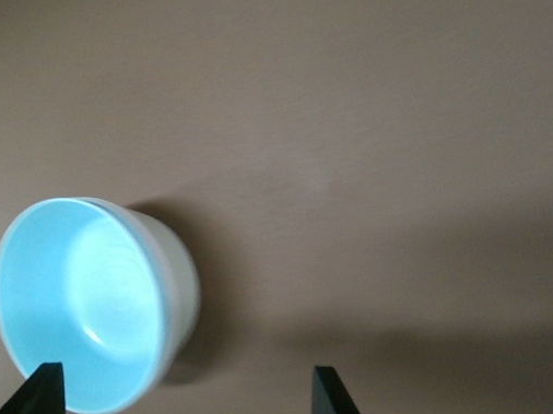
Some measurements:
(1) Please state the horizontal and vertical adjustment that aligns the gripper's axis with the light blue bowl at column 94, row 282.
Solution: Left by 73 millimeters; up by 5 millimeters
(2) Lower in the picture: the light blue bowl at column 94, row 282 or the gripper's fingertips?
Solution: The gripper's fingertips
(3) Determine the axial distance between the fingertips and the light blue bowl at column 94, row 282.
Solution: 122 millimeters
